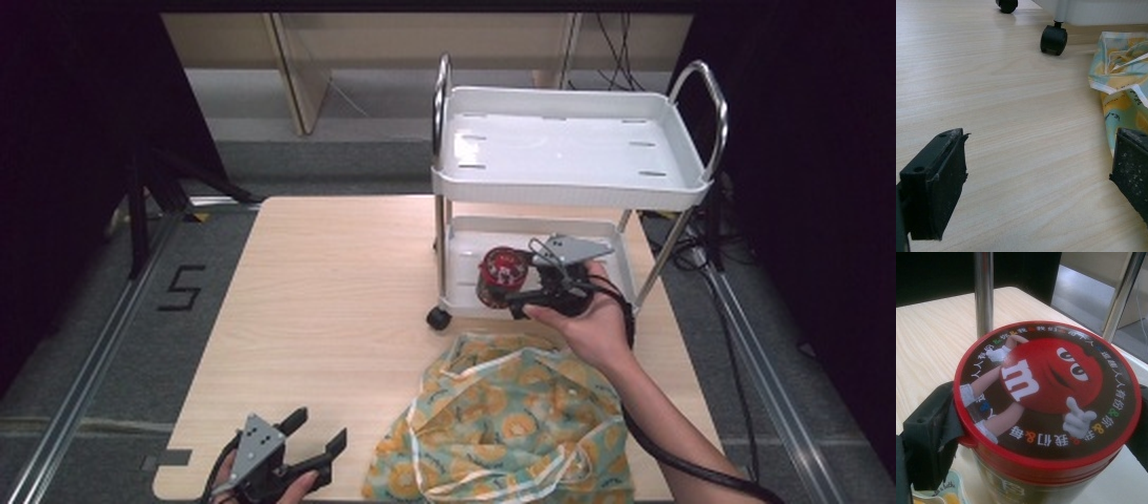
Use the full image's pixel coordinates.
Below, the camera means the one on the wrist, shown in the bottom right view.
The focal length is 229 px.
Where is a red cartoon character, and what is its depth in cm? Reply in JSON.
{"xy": [1048, 382], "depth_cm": 8.1}
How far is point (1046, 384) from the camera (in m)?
0.080
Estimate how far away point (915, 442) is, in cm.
6.5
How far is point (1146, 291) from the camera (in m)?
1.416
